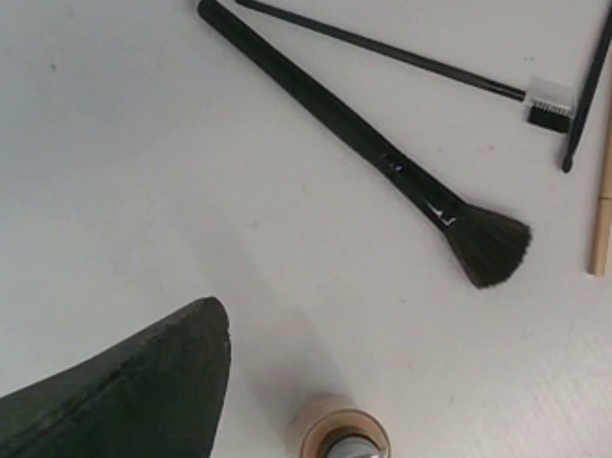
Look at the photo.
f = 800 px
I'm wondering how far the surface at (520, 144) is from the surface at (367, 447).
18.2 cm
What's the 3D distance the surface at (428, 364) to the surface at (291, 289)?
7.4 cm
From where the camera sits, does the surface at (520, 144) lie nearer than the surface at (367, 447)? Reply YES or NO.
NO
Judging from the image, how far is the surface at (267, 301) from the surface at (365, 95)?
10.8 cm
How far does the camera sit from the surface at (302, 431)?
36.6 cm
